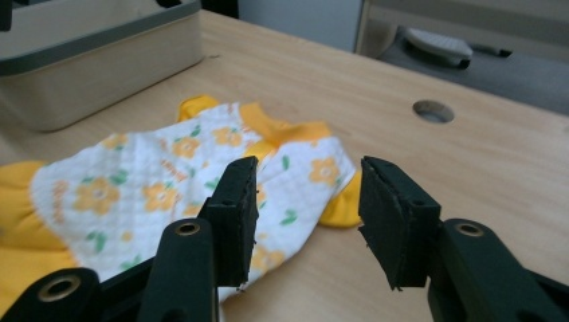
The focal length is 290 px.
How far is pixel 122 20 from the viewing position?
49.5 centimetres

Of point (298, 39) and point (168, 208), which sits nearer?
point (168, 208)

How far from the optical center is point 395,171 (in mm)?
88

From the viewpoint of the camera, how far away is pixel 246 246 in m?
0.077

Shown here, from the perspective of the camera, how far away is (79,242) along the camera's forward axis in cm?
20.9

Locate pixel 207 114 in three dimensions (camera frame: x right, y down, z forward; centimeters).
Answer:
(-8.3, -5.0, 31.8)

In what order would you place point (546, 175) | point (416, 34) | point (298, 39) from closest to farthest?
point (546, 175)
point (298, 39)
point (416, 34)

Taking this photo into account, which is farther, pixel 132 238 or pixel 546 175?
pixel 546 175

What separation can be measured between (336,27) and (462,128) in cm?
121.1

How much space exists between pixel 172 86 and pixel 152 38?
6.4 centimetres

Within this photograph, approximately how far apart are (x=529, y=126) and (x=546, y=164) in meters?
0.064

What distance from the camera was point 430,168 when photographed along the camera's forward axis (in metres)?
0.289

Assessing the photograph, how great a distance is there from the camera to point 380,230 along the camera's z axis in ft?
0.274

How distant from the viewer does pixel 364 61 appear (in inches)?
17.78

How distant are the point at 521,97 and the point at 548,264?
4.992 feet

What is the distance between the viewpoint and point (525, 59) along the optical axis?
162.7 cm

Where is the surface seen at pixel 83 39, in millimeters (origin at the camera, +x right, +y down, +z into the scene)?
(-207, -126, 300)
